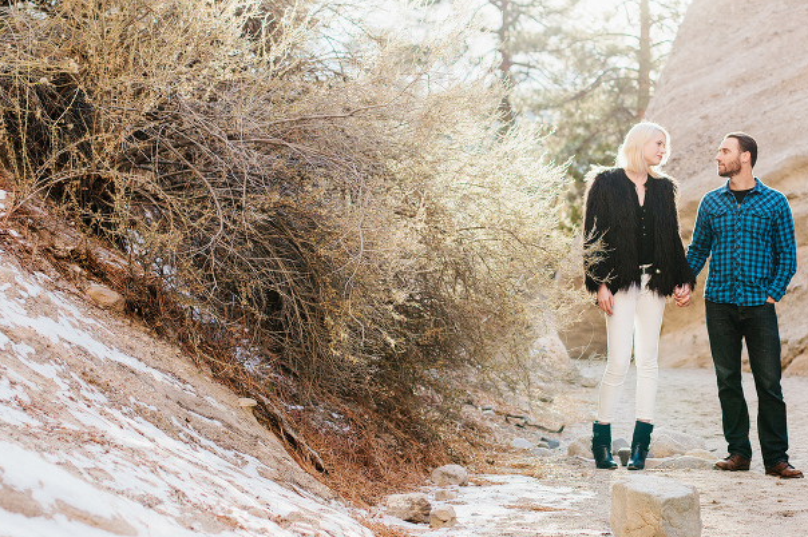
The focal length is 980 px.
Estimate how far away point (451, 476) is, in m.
5.211
